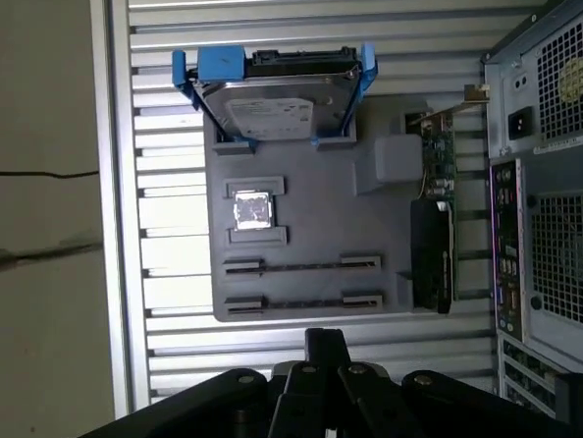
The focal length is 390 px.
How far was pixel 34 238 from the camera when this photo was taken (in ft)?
3.835

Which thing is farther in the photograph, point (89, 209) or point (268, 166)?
point (89, 209)

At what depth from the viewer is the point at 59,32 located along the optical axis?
1147 mm

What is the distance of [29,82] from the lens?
45.51 inches

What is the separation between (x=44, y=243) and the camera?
1.168 meters

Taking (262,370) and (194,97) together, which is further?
(262,370)

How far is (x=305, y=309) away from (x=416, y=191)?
15.4 centimetres

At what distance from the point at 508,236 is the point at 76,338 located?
48.67 inches

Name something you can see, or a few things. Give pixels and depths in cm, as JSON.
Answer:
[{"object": "hard drive", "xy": [278, 103], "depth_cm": 26.1}, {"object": "square processor chip", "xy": [252, 210], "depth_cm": 36.0}, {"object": "expansion card", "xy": [434, 247], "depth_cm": 30.6}]

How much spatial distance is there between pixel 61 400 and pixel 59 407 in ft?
0.075

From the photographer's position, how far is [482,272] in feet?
1.240

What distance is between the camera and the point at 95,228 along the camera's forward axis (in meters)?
1.158

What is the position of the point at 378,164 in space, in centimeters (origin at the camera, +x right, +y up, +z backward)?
(5.3, 3.3, -23.7)

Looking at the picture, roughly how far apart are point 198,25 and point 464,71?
0.264 m

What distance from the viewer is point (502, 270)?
1.152ft

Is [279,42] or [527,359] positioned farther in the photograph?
[279,42]

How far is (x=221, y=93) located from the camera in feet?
0.780

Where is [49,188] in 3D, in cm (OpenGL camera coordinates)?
(-72.5, 9.3, -116.3)
